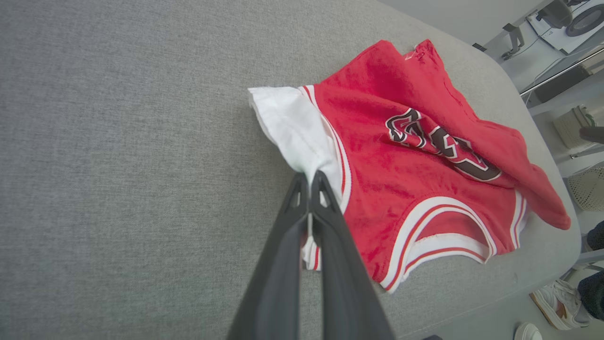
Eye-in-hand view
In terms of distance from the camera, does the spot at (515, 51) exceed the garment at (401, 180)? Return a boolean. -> True
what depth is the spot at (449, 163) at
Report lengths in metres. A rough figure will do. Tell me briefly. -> 0.26 metres or so.
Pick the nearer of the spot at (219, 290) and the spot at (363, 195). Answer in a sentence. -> The nearer one is the spot at (219, 290).
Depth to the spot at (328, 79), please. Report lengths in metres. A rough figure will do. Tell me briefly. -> 0.23 metres, roughly.
